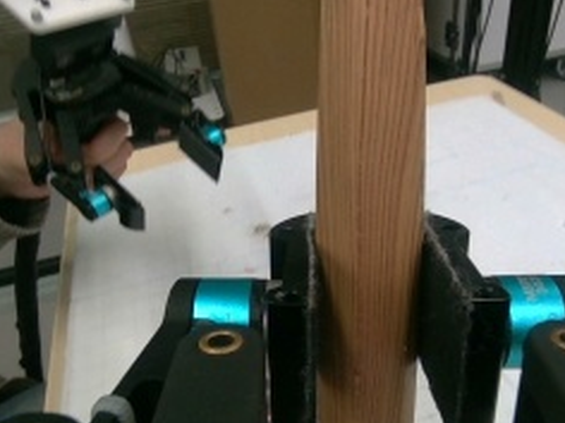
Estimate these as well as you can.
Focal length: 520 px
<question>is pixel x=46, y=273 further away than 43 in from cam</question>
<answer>Yes.</answer>
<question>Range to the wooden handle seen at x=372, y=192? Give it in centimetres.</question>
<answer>8.2 cm.</answer>
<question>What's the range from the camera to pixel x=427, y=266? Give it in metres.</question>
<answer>0.088 m.</answer>
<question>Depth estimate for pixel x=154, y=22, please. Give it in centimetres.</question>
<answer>242.9 cm.</answer>
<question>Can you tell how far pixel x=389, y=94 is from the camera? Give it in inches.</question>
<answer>3.1 in.</answer>
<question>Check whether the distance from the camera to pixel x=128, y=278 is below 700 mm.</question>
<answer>Yes.</answer>
